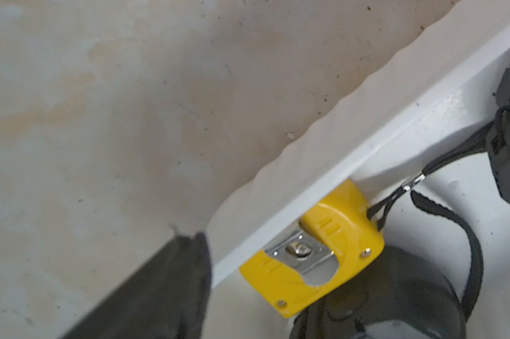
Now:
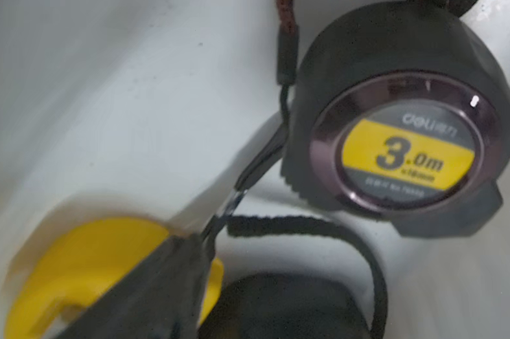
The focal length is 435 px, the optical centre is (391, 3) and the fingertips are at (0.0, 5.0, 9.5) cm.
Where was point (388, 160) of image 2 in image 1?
out of view
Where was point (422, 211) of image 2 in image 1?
out of view
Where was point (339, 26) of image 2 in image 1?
out of view
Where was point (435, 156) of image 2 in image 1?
out of view
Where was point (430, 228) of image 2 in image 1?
out of view
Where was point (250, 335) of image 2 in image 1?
[397, 290]
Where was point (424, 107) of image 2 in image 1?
out of view
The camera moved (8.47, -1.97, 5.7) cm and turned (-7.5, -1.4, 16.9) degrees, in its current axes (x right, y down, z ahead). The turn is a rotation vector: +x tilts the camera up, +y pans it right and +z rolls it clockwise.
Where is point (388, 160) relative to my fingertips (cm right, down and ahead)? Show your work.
Same point in image 1: out of view, so can't triangulate
Estimated depth ~ 10.6 cm
Right of the camera ~ -0.1 cm
Down from the camera ~ 3.6 cm
Offset = (right, down, depth) - fingertips = (-0.1, 3.6, 10.6) - (0.0, 5.0, 9.5) = (-0.1, -1.4, 1.1) cm
Between the fingers? no
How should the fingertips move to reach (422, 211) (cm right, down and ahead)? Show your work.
Same point in image 1: out of view, so can't triangulate
Estimated depth ~ 11.5 cm
Right of the camera ~ 0.8 cm
Down from the camera ~ 5.1 cm
Offset = (right, down, depth) - fingertips = (0.8, 5.1, 11.5) - (0.0, 5.0, 9.5) = (0.8, 0.1, 2.0) cm
Between the fingers? no
